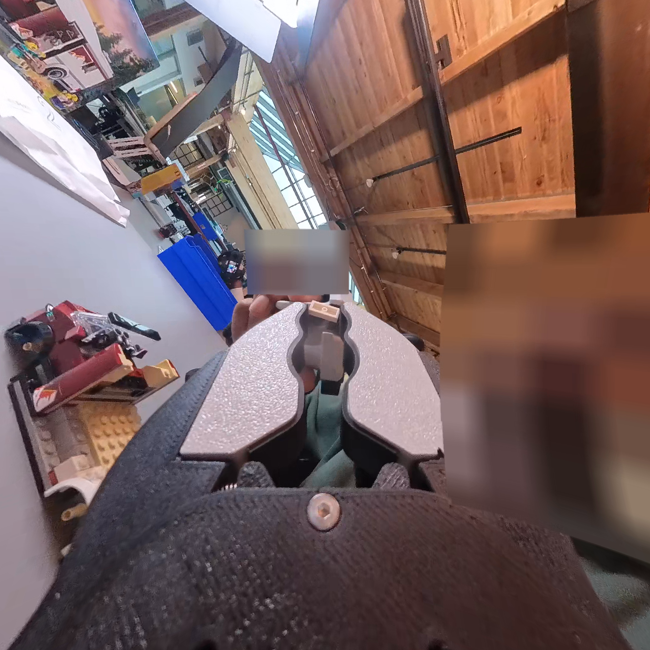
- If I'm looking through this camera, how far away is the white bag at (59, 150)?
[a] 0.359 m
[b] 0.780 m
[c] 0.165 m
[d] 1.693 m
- a
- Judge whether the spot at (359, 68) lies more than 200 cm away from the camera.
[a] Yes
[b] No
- a
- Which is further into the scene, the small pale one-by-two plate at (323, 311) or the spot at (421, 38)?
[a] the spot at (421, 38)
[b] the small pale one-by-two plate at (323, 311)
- a
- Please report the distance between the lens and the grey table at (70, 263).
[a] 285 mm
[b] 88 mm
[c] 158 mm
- a
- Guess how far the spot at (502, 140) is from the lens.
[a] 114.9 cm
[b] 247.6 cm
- b
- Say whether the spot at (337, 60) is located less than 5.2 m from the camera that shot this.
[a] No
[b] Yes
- b
